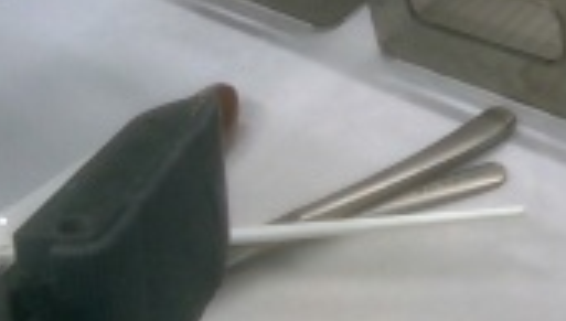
Is it the point at (438, 163) or the point at (74, 316) that's farther from the camera? Answer in a sentence.
Depth comparison of the point at (438, 163) and the point at (74, 316): the farther is the point at (438, 163).
Is it the point at (253, 34) or the point at (448, 41) that's farther from the camera? Answer in a sentence.
Depth comparison of the point at (253, 34) and the point at (448, 41): the farther is the point at (253, 34).
Is it the point at (266, 289) or the point at (1, 51) that's farther from the camera? Answer in a sentence.
Depth comparison of the point at (266, 289) and the point at (1, 51): the farther is the point at (1, 51).
